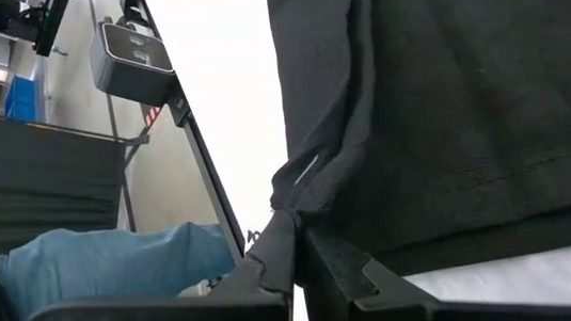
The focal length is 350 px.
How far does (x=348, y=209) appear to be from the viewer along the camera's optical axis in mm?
114

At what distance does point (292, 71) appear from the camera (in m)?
0.136

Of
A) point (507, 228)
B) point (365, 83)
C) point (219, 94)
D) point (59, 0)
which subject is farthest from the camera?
point (59, 0)

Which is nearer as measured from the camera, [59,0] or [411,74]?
[411,74]

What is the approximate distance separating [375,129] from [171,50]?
15.4 centimetres

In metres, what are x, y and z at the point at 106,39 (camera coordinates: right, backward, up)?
(-0.109, -0.205, 0.073)

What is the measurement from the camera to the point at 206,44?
18.8 centimetres

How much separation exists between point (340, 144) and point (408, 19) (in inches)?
1.83

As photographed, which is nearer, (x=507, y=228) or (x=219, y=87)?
(x=507, y=228)

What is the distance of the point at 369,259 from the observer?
0.073 m

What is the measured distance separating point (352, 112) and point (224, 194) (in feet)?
0.254

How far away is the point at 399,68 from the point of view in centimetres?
11.6

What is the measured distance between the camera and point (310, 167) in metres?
0.121

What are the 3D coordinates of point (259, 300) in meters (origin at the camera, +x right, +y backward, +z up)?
(-0.003, -0.035, -0.014)

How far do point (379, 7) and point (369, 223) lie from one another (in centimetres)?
7.4

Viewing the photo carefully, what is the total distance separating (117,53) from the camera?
204 millimetres

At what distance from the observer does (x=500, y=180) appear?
0.097 metres

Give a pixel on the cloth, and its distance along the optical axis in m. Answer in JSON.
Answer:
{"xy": [438, 98], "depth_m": 0.109}
